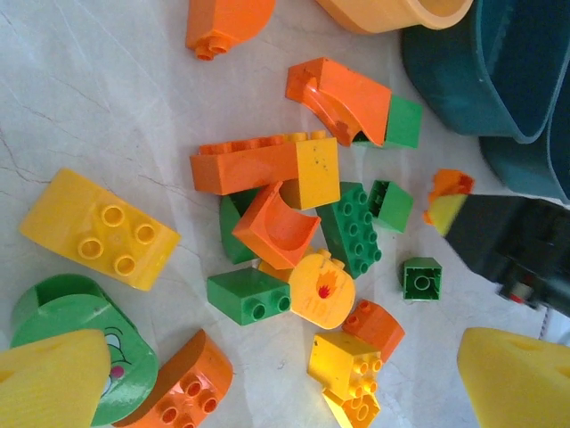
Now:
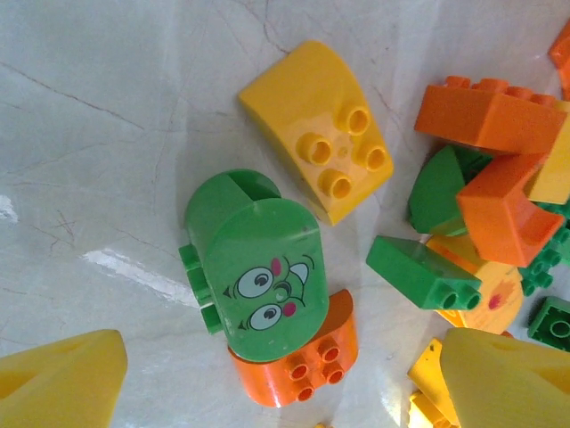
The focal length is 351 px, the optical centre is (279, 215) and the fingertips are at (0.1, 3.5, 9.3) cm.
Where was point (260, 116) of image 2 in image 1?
[35, 241]
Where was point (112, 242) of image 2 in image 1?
out of view
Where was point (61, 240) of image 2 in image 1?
out of view
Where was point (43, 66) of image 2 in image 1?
out of view
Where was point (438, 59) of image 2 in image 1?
[189, 136]
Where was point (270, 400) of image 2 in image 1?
out of view
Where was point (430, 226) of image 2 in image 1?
[238, 257]
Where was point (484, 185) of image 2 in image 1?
[246, 219]
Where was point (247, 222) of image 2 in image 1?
[39, 325]
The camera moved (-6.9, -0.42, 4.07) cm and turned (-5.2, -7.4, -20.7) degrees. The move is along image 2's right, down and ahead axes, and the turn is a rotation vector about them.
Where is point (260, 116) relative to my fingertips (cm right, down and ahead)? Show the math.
Match in image 1: (35, 241)
Lens distortion: small
With the camera's turn undone = (35, 241) rotated by (5.2, 7.4, 20.7) degrees = (106, 135)
Disparity in x = 106 - 260 = -154 px
Pixels from centre = 106 - 279 = -173 px
Depth = (focal length × move right - pixels from centre × move ahead) / disparity = (351 × (-6.9) - (-173) × 4.07) / (-154) = (-2421.9 - (-704.11)) / (-154) = -1717.79 / (-154) = 11.2 cm
Right of the camera = (x - centre x) × depth / focal length = (260 - 279) × 11.2 / 351 = -0.6 cm
Down from the camera = (y - centre y) × depth / focal length = (116 - 215) × 11.2 / 351 = -3.2 cm
Offset = (right, down, depth) - fingertips = (-0.6, -3.2, 11.2) - (0.1, 3.5, 9.3) = (-0.7, -6.7, 1.9) cm
Between the fingers? no
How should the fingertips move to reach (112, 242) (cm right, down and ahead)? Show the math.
Match in image 1: out of view, so can't triangulate
Depth ≈ 11.7 cm
Right of the camera = (x - centre x) × depth / focal length = (112 - 279) × 11.7 / 351 = -5.6 cm
Down from the camera = (y - centre y) × depth / focal length = (242 - 215) × 11.7 / 351 = 0.9 cm
Offset = (right, down, depth) - fingertips = (-5.6, 0.9, 11.7) - (0.1, 3.5, 9.3) = (-5.7, -2.6, 2.4) cm
Between the fingers? no
